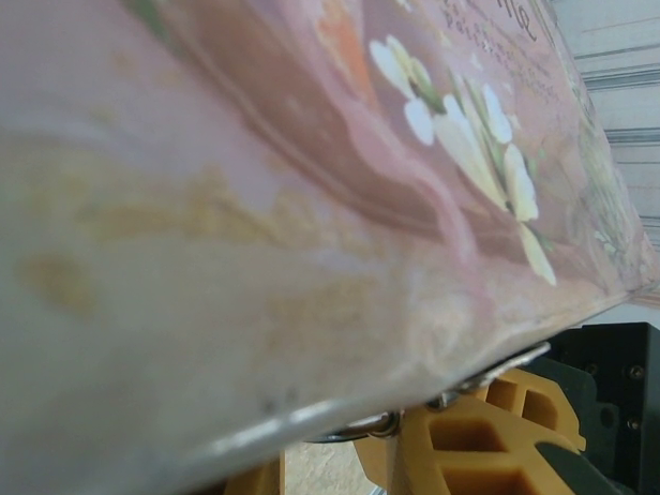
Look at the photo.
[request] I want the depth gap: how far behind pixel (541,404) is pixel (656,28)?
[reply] approx. 35.2 centimetres
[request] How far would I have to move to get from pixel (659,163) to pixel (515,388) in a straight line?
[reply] approx. 56.0 centimetres
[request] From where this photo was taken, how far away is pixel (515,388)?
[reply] approx. 12.0 centimetres
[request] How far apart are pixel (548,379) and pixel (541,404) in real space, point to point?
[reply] approx. 0.7 centimetres
